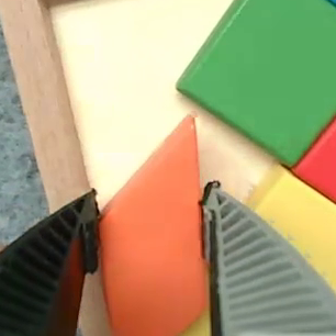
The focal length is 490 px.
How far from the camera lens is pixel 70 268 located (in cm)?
10.5

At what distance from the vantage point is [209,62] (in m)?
0.116

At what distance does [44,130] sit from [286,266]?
6.4cm

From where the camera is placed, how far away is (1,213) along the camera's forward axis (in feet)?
0.455

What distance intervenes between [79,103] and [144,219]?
3.4 centimetres

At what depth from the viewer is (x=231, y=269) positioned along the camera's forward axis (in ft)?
0.322

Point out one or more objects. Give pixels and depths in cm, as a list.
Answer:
- wooden tray [26, 58]: 11.5 cm
- green square [283, 58]: 11.6 cm

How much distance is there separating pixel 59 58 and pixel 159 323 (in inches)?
2.87

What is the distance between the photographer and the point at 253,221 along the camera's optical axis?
0.363ft

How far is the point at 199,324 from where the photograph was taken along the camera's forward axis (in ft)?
0.458

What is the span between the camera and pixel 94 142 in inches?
5.07

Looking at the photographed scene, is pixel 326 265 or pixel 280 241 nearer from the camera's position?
pixel 280 241

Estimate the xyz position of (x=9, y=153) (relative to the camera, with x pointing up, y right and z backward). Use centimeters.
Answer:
(0.4, -4.3, -13.3)

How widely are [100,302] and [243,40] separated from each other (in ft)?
0.258

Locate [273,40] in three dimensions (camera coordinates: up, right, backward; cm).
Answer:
(2.9, 2.4, -11.5)

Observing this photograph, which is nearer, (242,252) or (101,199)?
(242,252)

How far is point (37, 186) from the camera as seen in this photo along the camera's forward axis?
0.447ft
